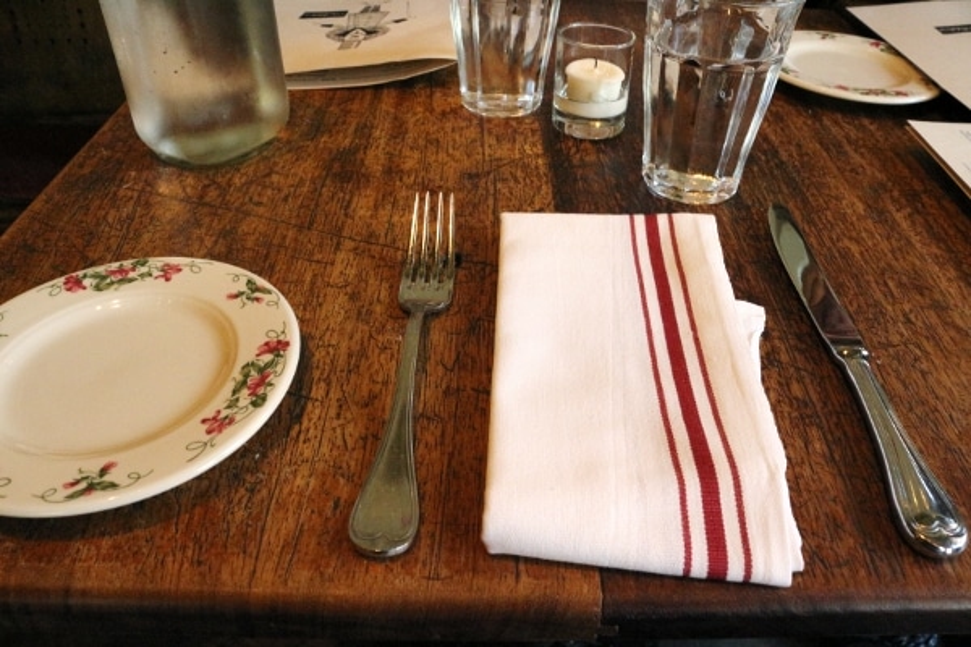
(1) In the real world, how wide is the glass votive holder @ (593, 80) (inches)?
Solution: 2.0 in
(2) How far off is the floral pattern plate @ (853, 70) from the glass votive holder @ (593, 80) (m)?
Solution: 0.258 m
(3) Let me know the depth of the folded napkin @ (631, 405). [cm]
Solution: 48.0 cm
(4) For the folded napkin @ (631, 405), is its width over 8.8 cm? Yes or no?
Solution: yes
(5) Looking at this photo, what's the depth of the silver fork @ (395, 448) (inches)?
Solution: 18.5 in
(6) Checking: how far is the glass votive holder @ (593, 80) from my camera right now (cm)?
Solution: 72.2 cm
